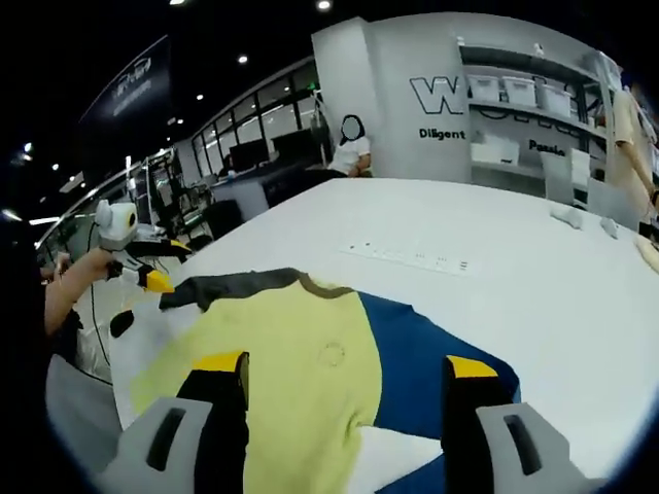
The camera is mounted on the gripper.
What's the camera depth reading for the surface at (494, 253)? No need to be exact. Don't use digits.
=> Thirty-six centimetres
which of the surface at (395, 396) and the surface at (258, 135) does the camera see from farther away
=> The surface at (258, 135)
If I'm looking through this camera, how far away is the surface at (212, 305)? No need to be exact. Don't use digits.
=> Thirty-three centimetres
Is the surface at (351, 157) at less than 78 centimetres from the camera? Write 1 for yes and 0 for no.
=> 0
For the surface at (367, 314) and the surface at (343, 375), whose distance to the camera is larger?
=> The surface at (367, 314)
Based on this photo, what's the distance between the surface at (212, 305) and the surface at (343, 375)? No need to be exact. Don't use digits.
=> Twenty-six centimetres
In the actual world, the surface at (367, 314) is how far from the surface at (494, 253)? No need to be exact. Don't use digits.
=> Twenty-nine centimetres
